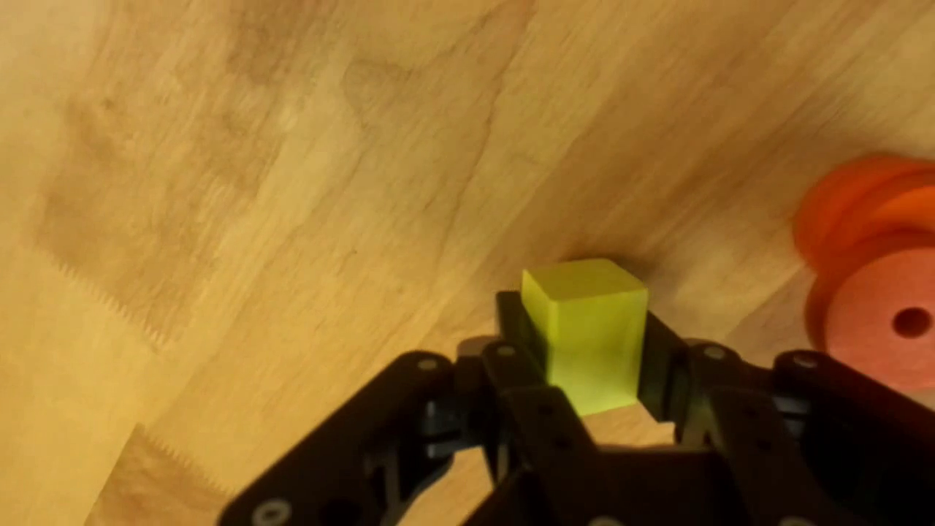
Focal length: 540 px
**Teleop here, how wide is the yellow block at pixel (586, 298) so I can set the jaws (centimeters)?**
roughly 2.7 cm

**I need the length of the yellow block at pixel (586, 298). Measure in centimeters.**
roughly 4.3 cm

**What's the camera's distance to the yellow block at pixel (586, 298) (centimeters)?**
roughly 13.9 cm

